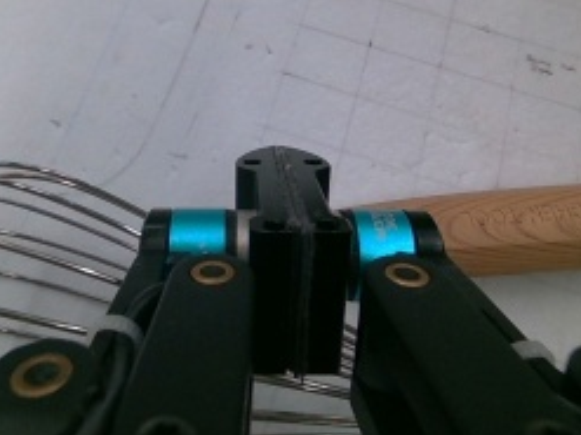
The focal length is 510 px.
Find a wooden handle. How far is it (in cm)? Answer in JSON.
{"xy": [551, 229], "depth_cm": 12.7}
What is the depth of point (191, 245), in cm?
8.1
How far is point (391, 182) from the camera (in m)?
0.15
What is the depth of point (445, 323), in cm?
6.2
